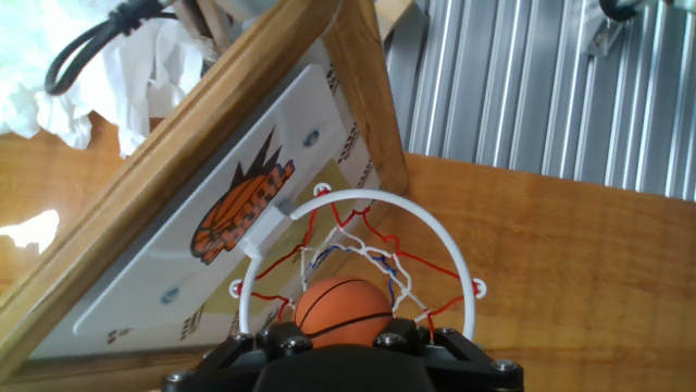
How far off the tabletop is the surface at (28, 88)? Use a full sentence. The surface at (28, 88) is 4.9 centimetres above the tabletop.
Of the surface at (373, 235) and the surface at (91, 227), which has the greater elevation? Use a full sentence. Of the surface at (373, 235) and the surface at (91, 227), the surface at (91, 227) is higher.
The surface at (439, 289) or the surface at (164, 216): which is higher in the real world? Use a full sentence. The one that's higher is the surface at (164, 216).
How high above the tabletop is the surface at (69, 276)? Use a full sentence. The surface at (69, 276) is 32.3 centimetres above the tabletop.
